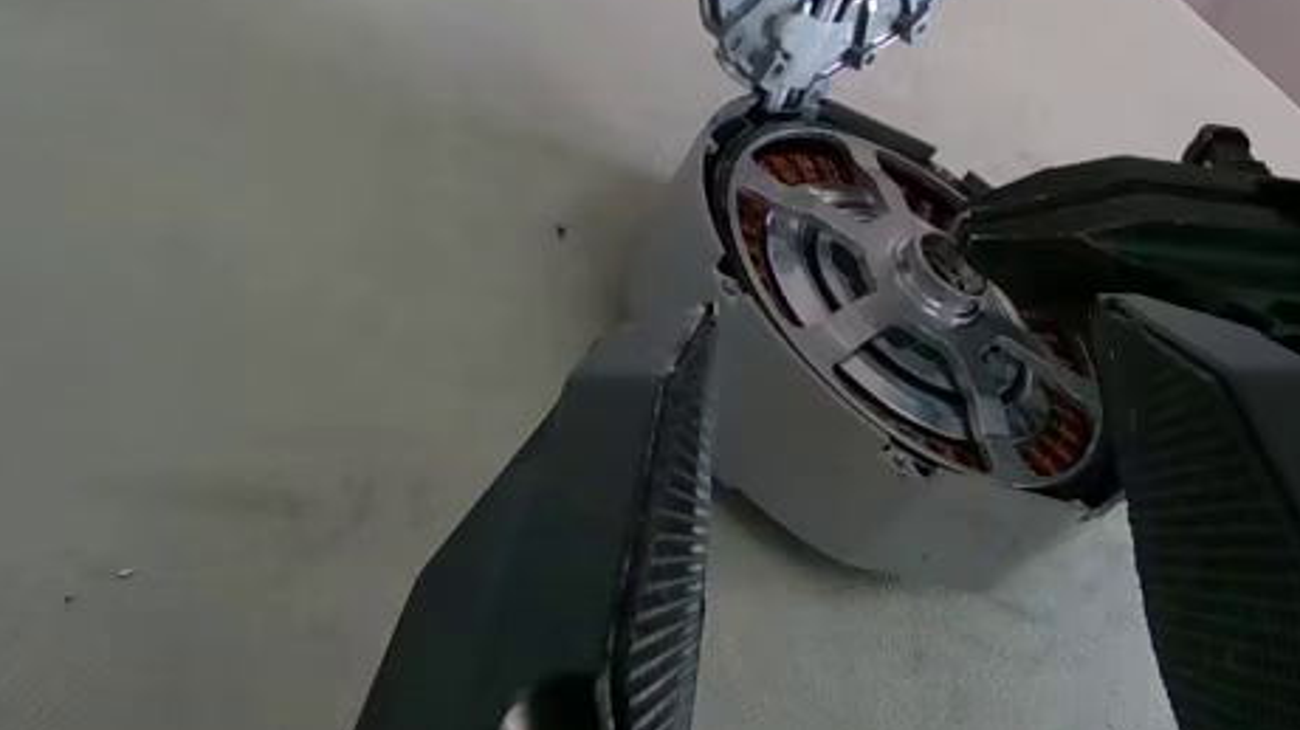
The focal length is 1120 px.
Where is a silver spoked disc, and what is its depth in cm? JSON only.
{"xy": [858, 271], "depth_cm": 18.9}
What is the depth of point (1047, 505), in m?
0.17
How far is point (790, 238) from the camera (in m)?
0.18
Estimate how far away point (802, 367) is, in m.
0.16
